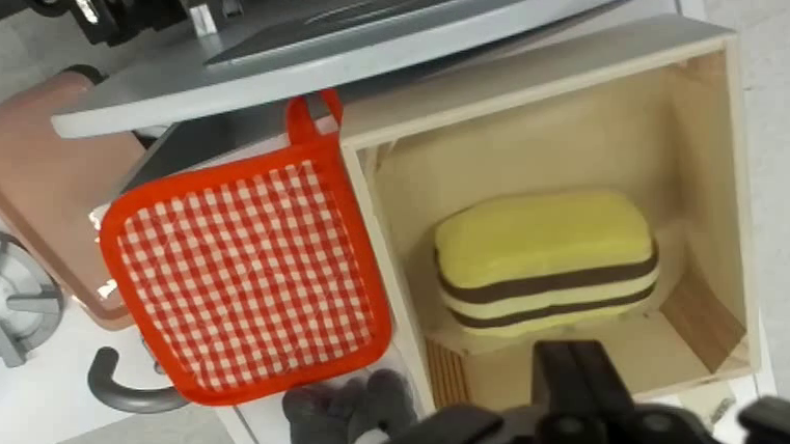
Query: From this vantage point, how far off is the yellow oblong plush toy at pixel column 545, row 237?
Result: Roughly 29.4 cm
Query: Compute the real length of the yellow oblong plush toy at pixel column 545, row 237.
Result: Roughly 8.4 cm
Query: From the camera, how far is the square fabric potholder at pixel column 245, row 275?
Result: Roughly 32.6 cm
